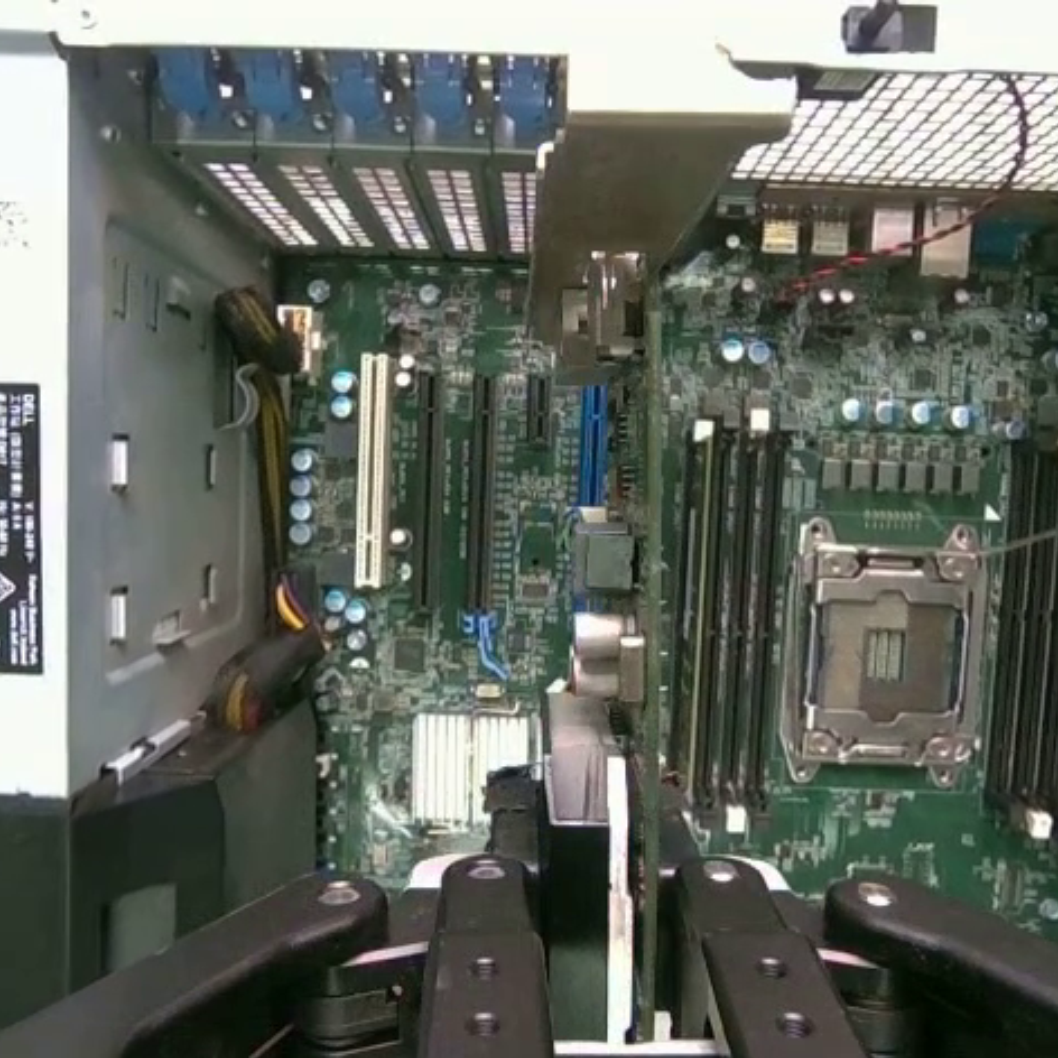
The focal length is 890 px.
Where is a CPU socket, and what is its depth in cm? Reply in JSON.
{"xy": [886, 622], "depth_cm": 33.6}
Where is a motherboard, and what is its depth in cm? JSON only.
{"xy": [886, 666], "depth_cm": 33.7}
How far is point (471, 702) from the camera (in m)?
0.341
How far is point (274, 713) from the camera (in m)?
0.291
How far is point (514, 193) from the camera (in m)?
0.254
